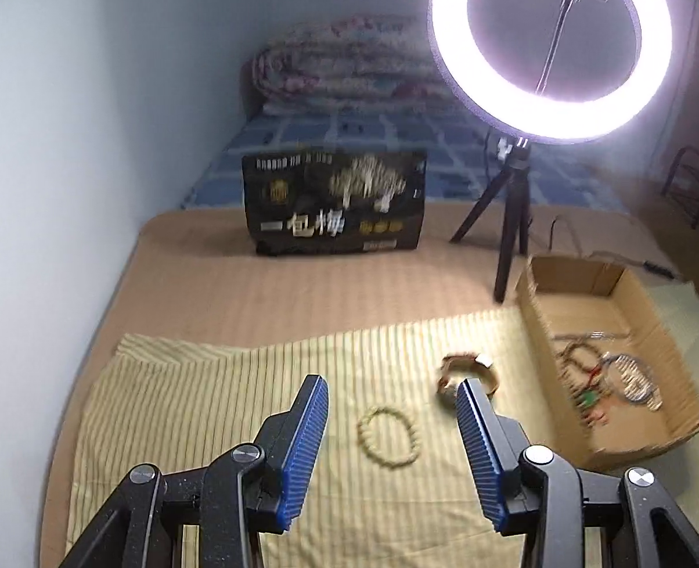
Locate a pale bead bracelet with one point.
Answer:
(389, 432)

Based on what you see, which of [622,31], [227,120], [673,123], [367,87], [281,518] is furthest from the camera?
[673,123]

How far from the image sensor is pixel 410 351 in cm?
36.8

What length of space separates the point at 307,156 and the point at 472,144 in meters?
0.614

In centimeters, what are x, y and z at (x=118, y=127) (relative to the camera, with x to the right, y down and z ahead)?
(-35.7, -23.6, 42.2)

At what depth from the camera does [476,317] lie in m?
0.396

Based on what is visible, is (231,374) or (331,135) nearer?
(231,374)

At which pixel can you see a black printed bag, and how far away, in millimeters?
(334,202), 446 millimeters

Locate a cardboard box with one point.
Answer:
(540, 301)

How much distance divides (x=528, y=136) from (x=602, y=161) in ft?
5.853

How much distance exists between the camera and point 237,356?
1.188 feet

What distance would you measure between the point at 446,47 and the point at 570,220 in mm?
435

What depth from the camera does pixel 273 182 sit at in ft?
1.403

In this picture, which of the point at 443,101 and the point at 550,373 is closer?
the point at 550,373

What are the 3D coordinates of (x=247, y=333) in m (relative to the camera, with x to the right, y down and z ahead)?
(-0.116, 0.055, 0.391)

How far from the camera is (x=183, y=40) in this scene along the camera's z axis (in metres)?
0.550

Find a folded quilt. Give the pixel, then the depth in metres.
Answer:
(342, 60), 0.910 metres

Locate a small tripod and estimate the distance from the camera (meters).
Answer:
(511, 219), 0.390 meters

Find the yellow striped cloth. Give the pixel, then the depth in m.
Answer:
(168, 394), 0.327 m

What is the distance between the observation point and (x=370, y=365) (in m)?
0.357

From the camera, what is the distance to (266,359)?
361mm

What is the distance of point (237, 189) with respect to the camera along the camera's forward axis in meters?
0.679

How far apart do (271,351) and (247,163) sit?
0.227 metres
